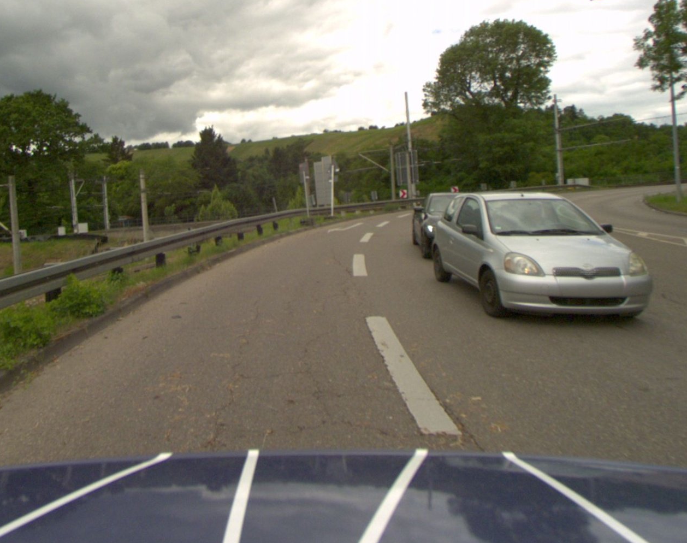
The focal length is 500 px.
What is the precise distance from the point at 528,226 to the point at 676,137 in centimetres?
2564

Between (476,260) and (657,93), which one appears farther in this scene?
(657,93)

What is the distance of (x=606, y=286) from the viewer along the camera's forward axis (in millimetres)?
5952

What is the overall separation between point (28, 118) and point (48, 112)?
4230mm

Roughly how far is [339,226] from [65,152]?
54056 millimetres

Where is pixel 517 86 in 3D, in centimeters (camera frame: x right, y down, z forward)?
(2359, -2608, 7225)

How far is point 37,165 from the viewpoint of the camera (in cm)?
5617

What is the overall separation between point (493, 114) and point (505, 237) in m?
71.1

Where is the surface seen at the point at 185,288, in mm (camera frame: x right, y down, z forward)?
(-3000, 321, 9055)

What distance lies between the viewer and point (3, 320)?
185 inches

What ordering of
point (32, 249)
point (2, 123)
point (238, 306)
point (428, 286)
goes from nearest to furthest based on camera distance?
1. point (238, 306)
2. point (428, 286)
3. point (32, 249)
4. point (2, 123)

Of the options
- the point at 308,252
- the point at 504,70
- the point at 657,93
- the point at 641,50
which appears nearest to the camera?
the point at 308,252

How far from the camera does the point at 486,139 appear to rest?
71695 millimetres

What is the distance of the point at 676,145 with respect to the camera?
92.5ft

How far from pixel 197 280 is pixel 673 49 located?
2073 cm

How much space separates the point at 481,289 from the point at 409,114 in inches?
1857

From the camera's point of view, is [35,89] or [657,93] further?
[35,89]

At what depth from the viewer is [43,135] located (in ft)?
173

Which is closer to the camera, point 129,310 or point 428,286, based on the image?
point 129,310

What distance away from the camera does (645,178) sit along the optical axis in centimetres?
6959

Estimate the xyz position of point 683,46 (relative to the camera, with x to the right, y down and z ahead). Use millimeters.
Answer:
(12395, -8494, 20128)

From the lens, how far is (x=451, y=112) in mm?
74058

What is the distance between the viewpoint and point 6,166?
173 feet
